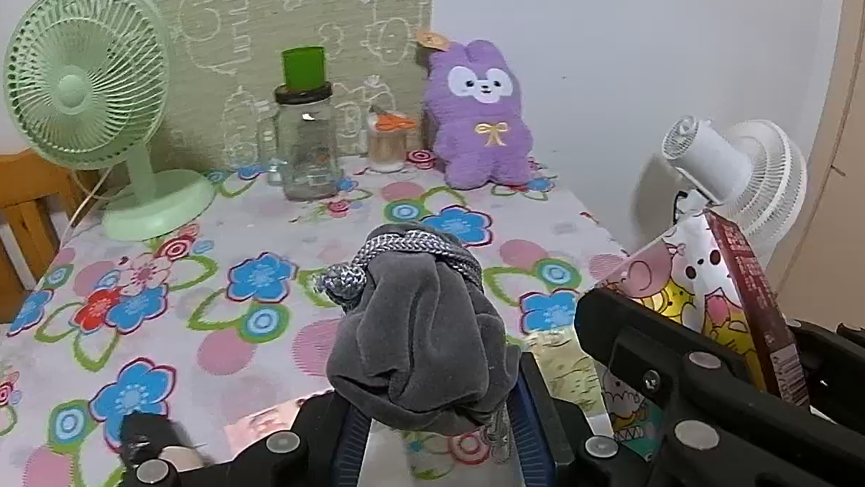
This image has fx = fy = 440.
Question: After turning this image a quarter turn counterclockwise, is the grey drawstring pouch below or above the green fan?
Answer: above

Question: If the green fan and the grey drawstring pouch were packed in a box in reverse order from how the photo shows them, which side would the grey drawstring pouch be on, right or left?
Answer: left

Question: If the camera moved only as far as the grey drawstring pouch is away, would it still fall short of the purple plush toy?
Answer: yes

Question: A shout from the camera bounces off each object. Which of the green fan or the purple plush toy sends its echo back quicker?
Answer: the green fan

